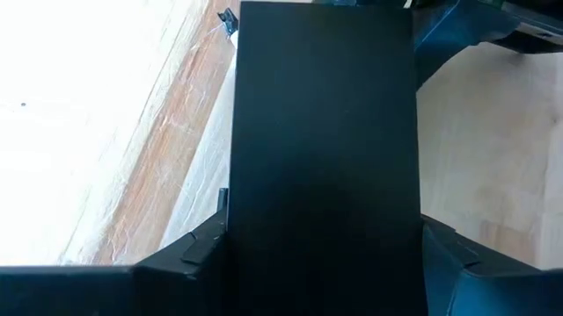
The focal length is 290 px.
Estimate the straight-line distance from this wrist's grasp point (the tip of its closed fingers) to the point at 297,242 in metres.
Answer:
0.03

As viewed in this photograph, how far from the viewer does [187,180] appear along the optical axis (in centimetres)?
15.1

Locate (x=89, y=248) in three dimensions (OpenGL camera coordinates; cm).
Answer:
(-10.0, -4.6, -14.6)

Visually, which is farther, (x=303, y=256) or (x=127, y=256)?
(x=127, y=256)

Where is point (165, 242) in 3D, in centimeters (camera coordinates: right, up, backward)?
(-6.0, -4.2, -14.5)

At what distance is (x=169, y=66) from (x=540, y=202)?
21.0 centimetres

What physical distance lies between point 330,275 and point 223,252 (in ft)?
0.10

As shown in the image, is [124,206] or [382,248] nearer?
[382,248]

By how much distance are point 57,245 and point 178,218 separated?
6.5cm

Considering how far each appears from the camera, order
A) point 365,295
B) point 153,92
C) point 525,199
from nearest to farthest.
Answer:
1. point 365,295
2. point 525,199
3. point 153,92

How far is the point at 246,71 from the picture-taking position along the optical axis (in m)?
0.09

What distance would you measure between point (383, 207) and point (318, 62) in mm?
46

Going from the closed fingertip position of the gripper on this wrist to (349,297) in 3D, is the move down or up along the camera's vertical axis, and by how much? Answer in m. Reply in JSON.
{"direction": "down", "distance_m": 0.018}

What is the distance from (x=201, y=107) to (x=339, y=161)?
0.10 metres

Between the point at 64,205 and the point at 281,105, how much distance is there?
141mm

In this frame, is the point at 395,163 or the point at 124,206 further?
the point at 124,206

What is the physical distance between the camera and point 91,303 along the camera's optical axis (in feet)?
0.12

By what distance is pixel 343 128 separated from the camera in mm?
82

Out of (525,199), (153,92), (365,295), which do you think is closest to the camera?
(365,295)

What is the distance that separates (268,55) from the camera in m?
0.09

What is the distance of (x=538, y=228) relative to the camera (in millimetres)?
136

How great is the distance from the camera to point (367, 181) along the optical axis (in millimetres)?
80

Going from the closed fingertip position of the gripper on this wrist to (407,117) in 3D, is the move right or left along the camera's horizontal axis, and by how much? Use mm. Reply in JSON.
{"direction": "right", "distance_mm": 26}

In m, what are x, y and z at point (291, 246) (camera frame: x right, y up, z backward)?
(0.002, -0.023, -0.077)

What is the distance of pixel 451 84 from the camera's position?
155 mm

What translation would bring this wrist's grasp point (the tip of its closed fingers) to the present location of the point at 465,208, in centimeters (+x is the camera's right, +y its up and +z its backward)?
(8.0, -0.5, -3.0)

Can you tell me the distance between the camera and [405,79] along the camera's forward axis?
85mm
